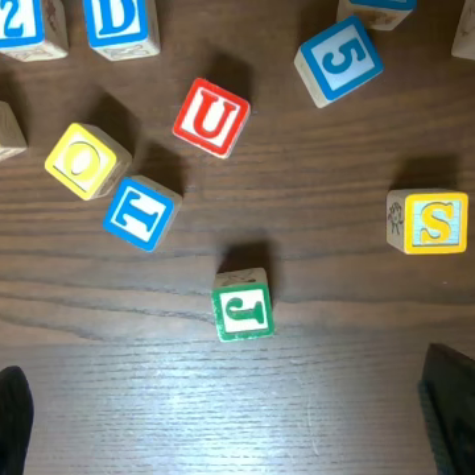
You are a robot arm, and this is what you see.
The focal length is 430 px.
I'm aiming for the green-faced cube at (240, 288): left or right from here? right
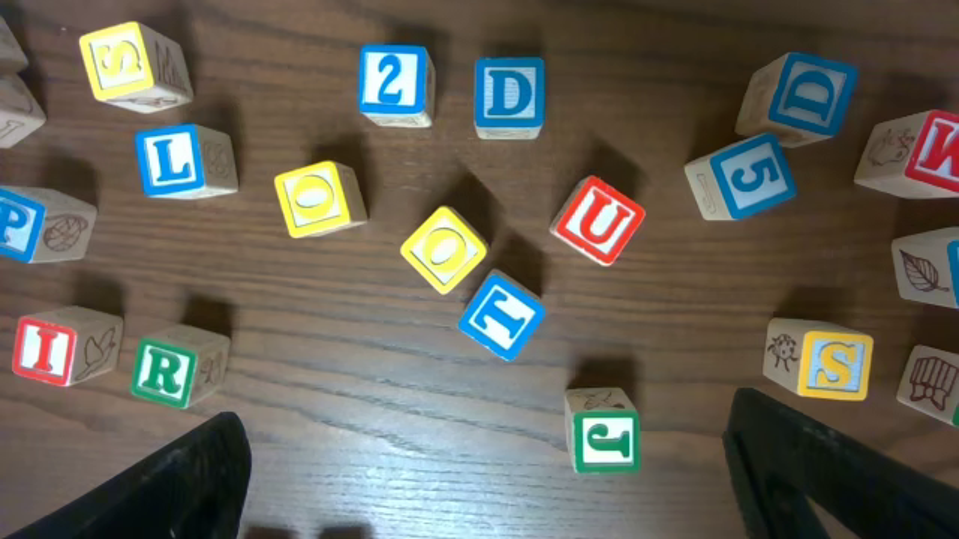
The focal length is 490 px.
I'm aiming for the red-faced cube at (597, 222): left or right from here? right
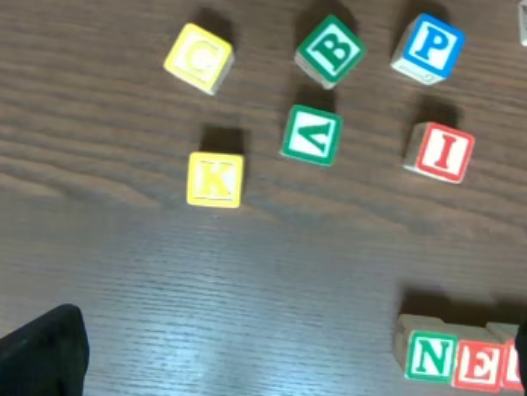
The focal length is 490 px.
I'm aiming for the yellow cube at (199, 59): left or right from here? left
